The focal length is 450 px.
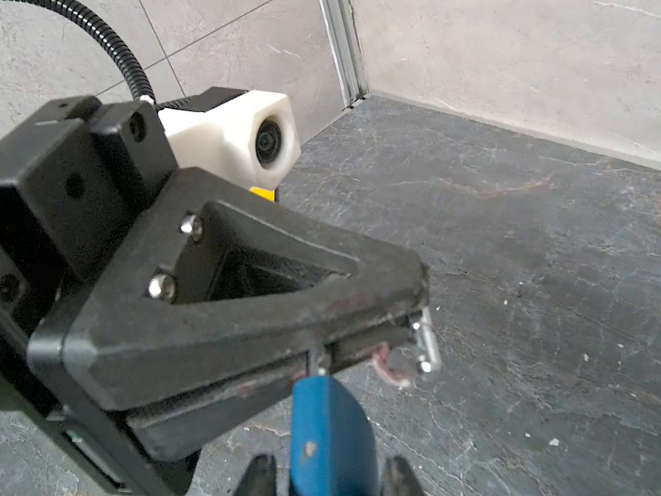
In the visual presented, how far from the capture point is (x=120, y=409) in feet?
0.347

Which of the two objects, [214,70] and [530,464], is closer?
[530,464]

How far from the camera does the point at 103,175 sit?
119 millimetres

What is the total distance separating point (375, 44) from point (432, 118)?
0.591 ft

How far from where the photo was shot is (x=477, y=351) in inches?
14.69

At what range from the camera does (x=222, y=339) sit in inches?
3.99

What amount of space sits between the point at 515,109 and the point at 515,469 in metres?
0.427

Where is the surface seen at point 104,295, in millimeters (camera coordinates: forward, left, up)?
(104, 52, -10)

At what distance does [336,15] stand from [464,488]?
0.657 metres

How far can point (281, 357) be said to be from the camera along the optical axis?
109mm

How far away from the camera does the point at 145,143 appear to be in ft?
0.415

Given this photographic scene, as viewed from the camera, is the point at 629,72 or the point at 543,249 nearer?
the point at 543,249

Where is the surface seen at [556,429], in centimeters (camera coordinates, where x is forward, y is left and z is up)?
(31.8, -15.5, -11.5)

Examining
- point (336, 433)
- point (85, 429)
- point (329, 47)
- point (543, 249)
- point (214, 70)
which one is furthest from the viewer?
point (329, 47)

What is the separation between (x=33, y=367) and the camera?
0.099 m

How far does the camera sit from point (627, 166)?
46.6 centimetres

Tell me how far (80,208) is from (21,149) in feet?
0.058

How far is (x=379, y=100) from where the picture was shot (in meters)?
0.716

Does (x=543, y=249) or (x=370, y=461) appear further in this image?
(x=543, y=249)

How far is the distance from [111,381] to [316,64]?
2.389 feet

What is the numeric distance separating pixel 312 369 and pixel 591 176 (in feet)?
1.533

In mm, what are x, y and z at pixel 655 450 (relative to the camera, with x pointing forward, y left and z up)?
(294, -206, -119)

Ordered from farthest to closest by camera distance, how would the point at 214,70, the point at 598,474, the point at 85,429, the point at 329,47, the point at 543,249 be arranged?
the point at 329,47, the point at 214,70, the point at 543,249, the point at 598,474, the point at 85,429
